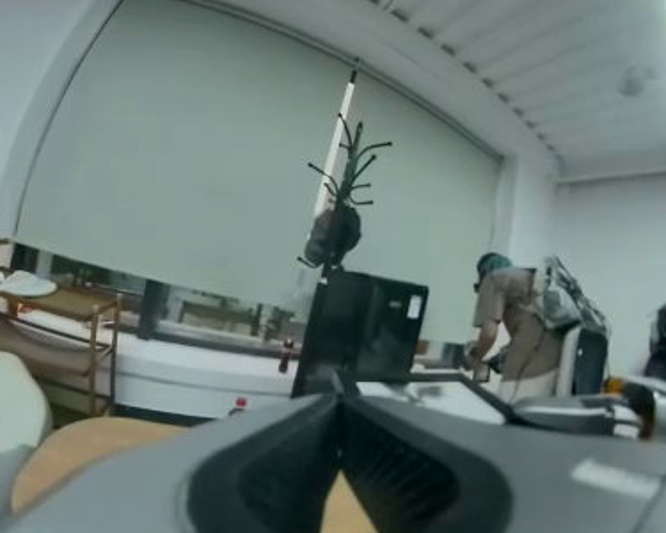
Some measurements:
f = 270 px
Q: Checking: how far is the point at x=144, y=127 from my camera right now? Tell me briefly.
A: About 1.14 m.
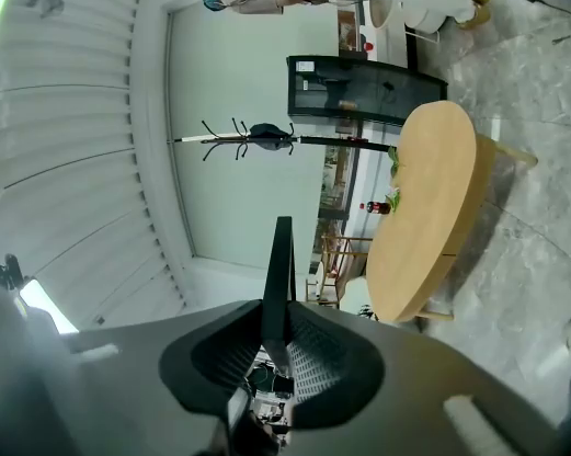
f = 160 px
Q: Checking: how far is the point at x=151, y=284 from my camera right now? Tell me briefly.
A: About 1.83 m.
